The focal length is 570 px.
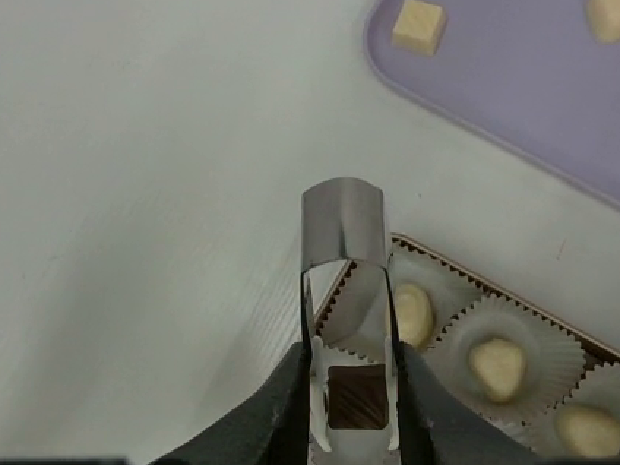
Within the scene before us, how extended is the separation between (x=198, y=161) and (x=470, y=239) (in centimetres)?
17.0

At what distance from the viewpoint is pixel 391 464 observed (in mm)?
277

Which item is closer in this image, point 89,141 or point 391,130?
point 391,130

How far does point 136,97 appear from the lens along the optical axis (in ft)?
1.237

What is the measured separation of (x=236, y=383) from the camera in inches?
12.93

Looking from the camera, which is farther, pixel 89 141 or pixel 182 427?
pixel 89 141

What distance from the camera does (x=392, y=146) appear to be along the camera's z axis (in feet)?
1.116

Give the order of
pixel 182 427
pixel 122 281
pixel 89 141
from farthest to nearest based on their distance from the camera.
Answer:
pixel 89 141, pixel 122 281, pixel 182 427

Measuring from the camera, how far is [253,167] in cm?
35.3

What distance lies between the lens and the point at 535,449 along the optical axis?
0.271m

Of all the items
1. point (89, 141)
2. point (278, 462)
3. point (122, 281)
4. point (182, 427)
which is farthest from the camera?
point (89, 141)

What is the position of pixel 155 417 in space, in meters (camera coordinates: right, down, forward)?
(-0.089, 0.108, 0.333)

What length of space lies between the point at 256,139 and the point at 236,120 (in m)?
0.018

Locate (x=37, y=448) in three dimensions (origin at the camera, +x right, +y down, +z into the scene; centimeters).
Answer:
(-16.1, 12.8, 34.2)

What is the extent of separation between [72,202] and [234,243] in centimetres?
10.8

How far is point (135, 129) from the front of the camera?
1.222 ft

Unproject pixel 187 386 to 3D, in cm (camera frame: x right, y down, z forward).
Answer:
(-7.1, 9.0, 33.3)

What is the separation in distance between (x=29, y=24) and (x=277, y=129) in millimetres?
185

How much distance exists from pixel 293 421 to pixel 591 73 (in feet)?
1.008

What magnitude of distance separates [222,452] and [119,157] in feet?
1.035

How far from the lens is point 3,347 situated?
1.177ft

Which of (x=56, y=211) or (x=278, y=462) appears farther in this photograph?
(x=56, y=211)

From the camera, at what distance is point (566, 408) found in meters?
0.276
